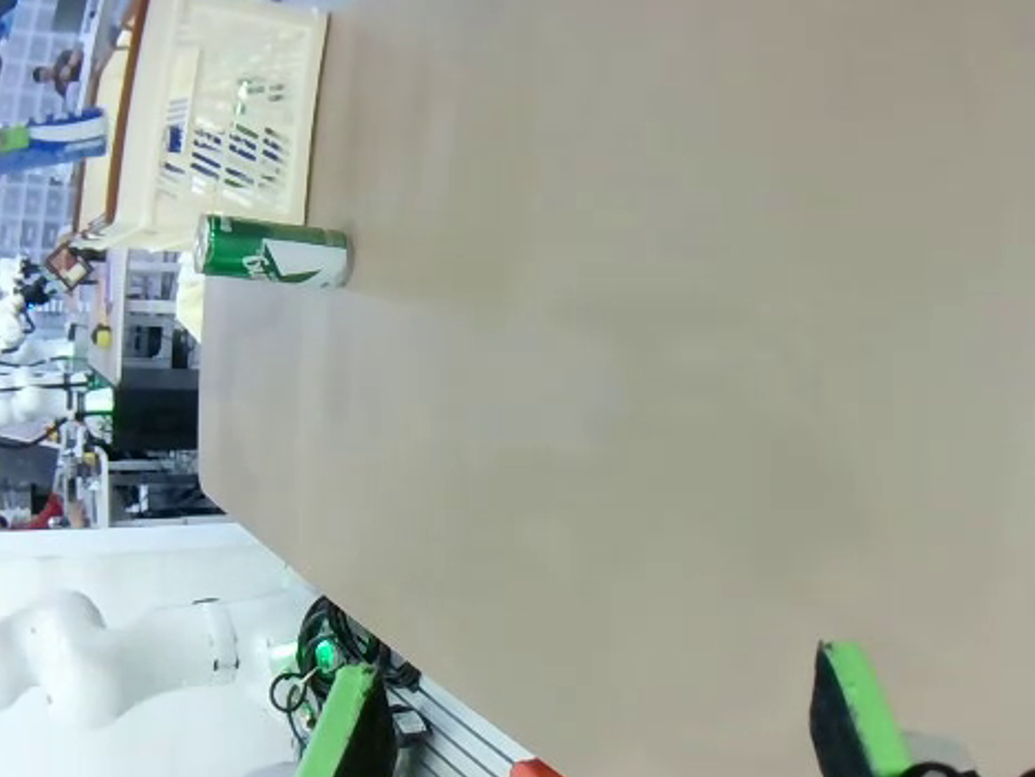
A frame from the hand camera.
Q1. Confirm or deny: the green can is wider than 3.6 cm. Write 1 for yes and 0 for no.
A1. 1

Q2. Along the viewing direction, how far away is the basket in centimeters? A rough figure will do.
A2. Around 67 cm

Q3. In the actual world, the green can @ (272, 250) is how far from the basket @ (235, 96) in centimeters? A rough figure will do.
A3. Around 20 cm

